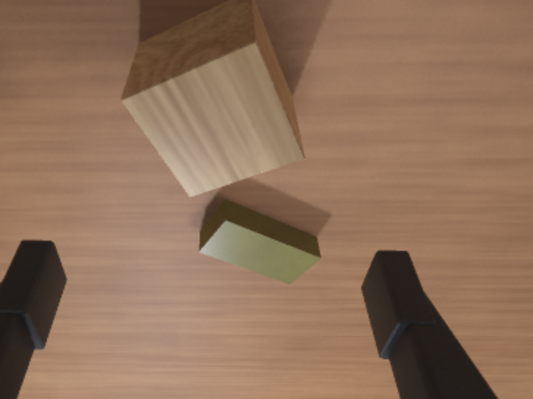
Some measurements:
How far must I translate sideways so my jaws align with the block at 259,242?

Best guess: 1.9cm right.

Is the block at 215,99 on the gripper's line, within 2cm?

No

